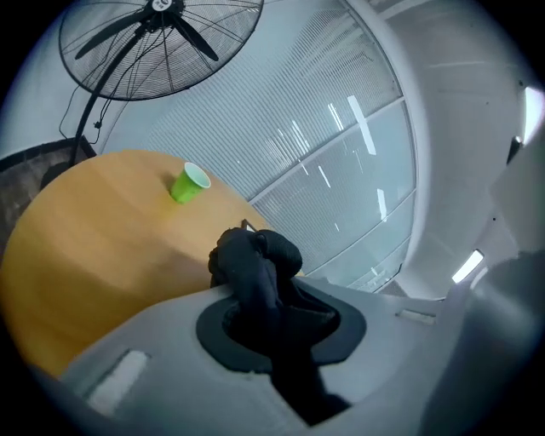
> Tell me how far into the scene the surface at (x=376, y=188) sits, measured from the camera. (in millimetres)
981 mm.
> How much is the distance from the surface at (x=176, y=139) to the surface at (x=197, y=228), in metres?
0.666 m.
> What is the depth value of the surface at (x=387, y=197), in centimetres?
106.0 cm.
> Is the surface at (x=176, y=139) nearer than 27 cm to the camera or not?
No.
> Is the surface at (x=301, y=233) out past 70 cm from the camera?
Yes.
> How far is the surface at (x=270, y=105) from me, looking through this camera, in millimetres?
583 mm.
